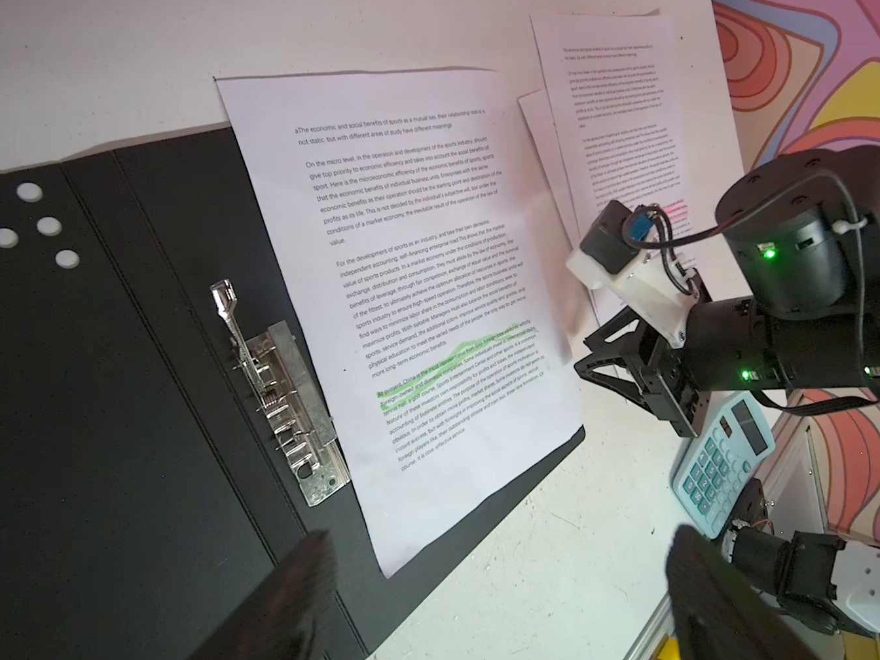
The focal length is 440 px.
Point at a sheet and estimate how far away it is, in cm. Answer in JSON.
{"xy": [384, 160], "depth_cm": 29.6}
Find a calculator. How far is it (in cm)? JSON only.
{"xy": [724, 455], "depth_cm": 53.1}
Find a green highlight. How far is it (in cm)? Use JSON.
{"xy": [401, 392], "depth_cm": 30.0}
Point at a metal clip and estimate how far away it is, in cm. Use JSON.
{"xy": [270, 359], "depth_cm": 25.1}
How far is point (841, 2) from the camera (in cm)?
52.6
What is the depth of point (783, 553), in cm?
49.2
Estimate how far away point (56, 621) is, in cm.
19.9
